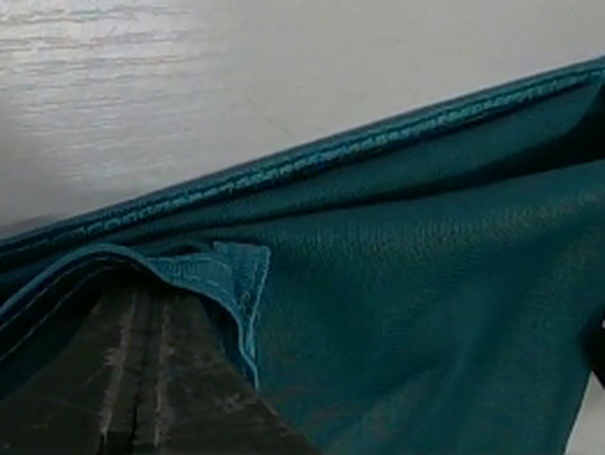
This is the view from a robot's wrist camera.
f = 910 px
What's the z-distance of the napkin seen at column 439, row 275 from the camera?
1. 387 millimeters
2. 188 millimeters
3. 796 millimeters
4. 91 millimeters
2
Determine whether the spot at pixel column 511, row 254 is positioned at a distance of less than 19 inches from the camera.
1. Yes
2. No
1
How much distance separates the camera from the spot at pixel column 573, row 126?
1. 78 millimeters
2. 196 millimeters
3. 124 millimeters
2
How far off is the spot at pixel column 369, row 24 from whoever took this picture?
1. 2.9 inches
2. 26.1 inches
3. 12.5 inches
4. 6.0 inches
4
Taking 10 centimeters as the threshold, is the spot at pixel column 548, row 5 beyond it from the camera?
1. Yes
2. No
1
